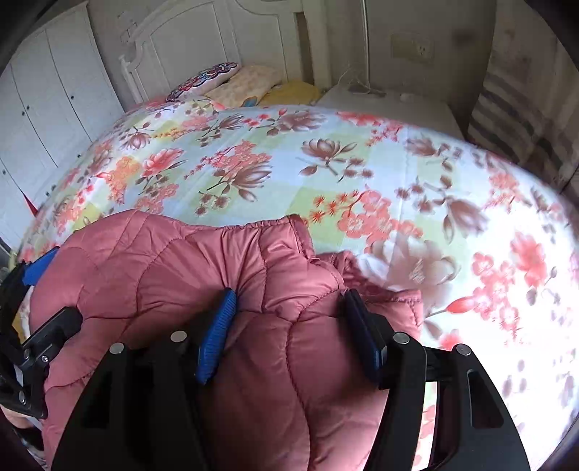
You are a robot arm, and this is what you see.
what is distance of the jacket at 173,261 to the camera
Report lengths in millimeters. Answer in JSON.
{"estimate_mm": 118}
Tell me the distance between the camera and the surface at 238,199. Report lengths in millimeters. Answer in JSON.
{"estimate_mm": 223}
Which is nearer in depth, the surface at 338,185 or the surface at 328,355? Answer in JSON.
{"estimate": "surface at 328,355"}
Checking: how far is the surface at 365,58 from my camera right now? Report lengths in millimeters. Answer in JSON.
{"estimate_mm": 638}
Answer this for the image: the surface at 305,164 closer to the camera than the surface at 209,322? Answer in JSON.
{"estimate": false}
is the camera less than 30 mm away from the surface at 213,356
Answer in JSON.
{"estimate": false}
